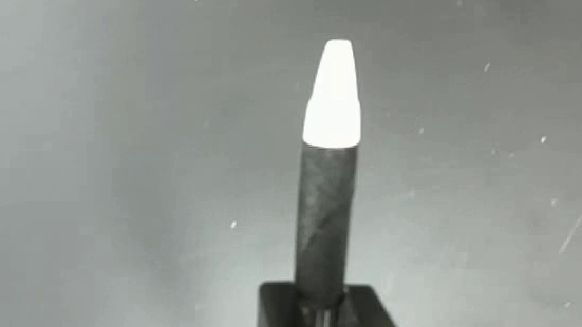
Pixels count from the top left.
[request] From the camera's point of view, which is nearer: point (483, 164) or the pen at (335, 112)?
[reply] The pen at (335, 112).
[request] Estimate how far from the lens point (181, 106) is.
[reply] About 0.328 metres.
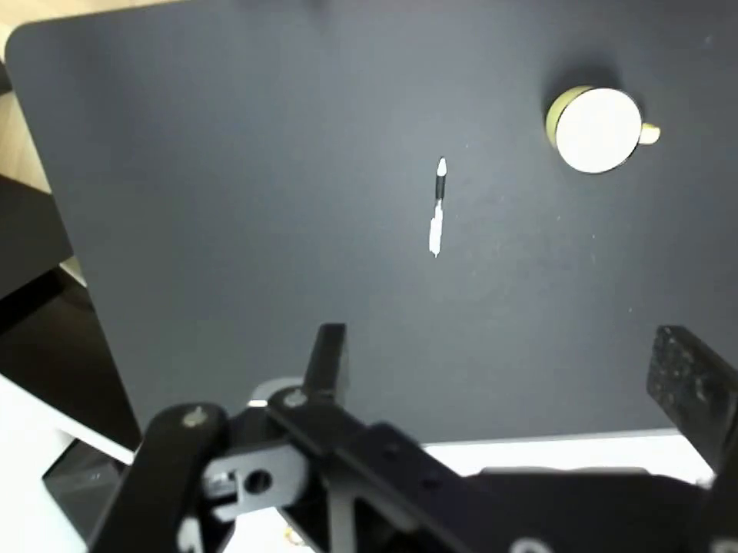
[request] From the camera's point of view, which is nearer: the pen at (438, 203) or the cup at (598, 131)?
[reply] The cup.
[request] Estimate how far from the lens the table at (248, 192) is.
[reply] About 0.778 metres.
